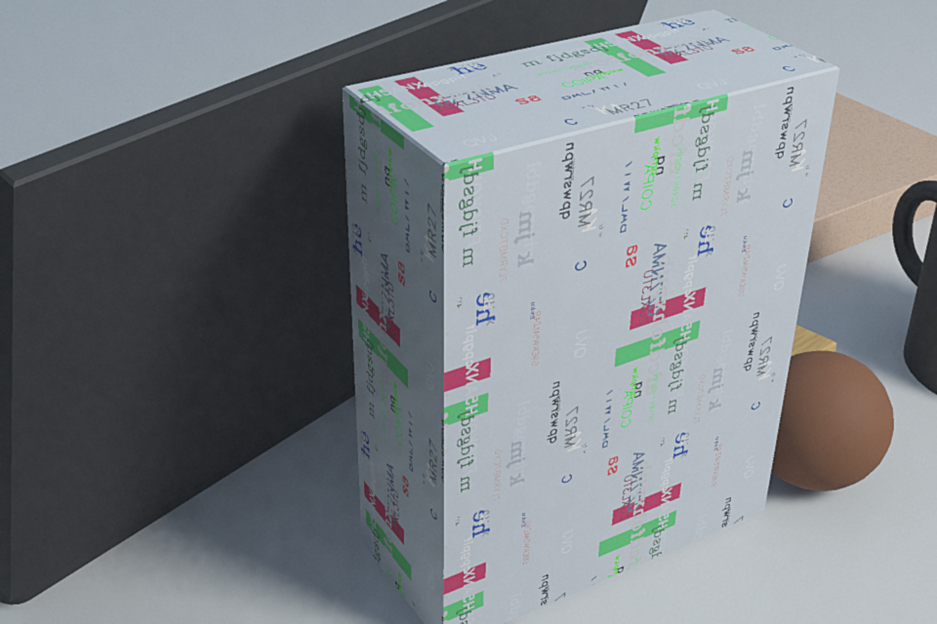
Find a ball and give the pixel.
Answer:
[831,422]

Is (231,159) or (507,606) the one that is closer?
(231,159)

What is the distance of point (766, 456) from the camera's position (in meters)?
0.511

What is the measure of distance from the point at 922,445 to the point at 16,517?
369 millimetres

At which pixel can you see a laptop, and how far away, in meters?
(196, 284), 0.436 meters

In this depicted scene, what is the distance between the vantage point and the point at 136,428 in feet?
1.522

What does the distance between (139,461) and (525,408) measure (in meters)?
0.150

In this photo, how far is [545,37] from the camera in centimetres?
51.7

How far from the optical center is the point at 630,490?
18.76 inches

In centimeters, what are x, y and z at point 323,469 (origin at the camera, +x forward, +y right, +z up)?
(54.9, -6.0, -6.6)

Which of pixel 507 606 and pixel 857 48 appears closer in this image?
pixel 507 606

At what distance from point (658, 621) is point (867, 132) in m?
0.406

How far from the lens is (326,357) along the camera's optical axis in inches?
21.47

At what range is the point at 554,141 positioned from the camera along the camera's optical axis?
14.95 inches

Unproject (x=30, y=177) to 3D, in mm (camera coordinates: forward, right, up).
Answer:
(345, -115, 35)

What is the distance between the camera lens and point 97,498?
0.474 m

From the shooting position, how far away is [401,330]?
42.0cm

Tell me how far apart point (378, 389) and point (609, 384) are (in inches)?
3.11

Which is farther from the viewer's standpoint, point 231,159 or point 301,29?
point 301,29
